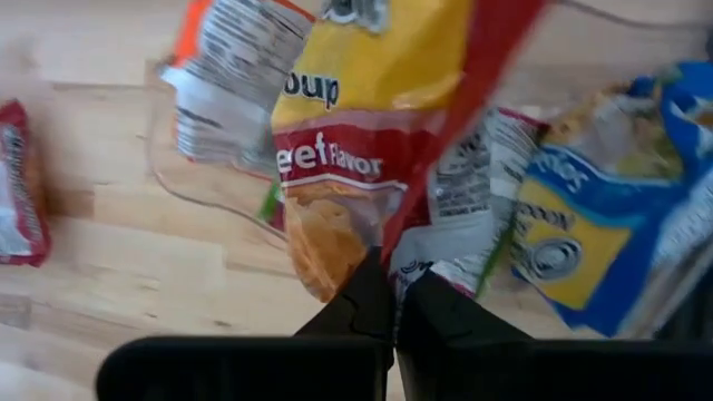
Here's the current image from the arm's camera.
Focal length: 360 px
Looking through the camera, the surface at x=201, y=316 is about 0.329 metres away.
The distance from the surface at x=630, y=36 to the surface at x=56, y=189 is 0.503 metres.
From the look of it, the surface at x=559, y=174 is 0.165 metres from the camera.
